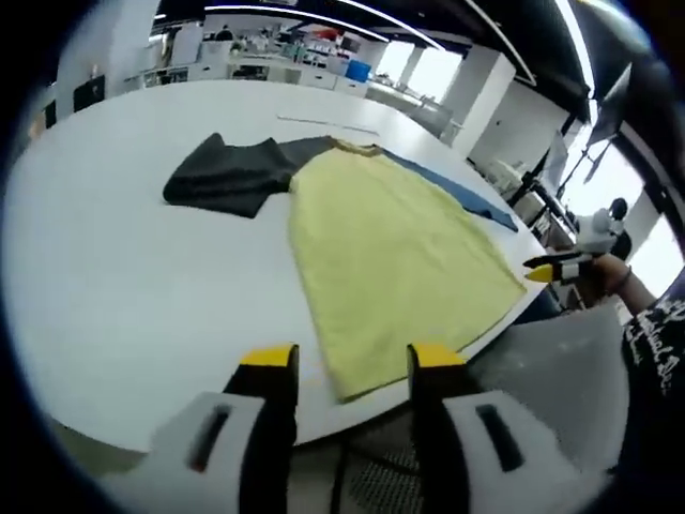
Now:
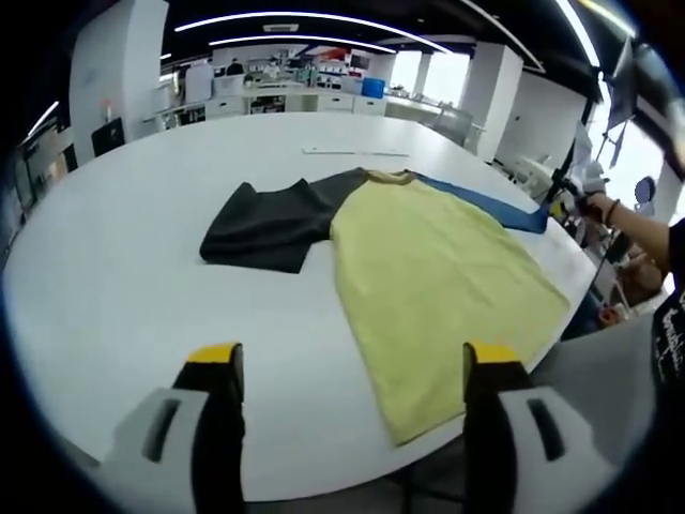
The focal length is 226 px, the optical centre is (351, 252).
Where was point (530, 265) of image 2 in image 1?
[488, 246]
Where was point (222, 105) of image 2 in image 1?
[205, 69]
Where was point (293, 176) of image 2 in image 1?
[263, 135]
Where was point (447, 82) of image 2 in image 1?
[434, 78]
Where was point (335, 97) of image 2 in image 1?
[318, 75]
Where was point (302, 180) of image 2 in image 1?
[270, 139]
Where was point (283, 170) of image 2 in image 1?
[254, 130]
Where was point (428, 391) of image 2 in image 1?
[376, 346]
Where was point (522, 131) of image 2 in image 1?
[501, 135]
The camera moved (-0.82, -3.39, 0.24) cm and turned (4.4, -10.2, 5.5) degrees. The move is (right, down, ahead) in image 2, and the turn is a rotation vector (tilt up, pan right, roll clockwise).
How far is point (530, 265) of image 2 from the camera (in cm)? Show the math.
Same point in image 1: (488, 246)
Lens distortion: too large to triangulate
Depth ≈ 31.1 cm
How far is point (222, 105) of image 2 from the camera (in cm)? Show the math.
Same point in image 1: (205, 69)
Lens distortion: too large to triangulate
Depth ≈ 161.0 cm
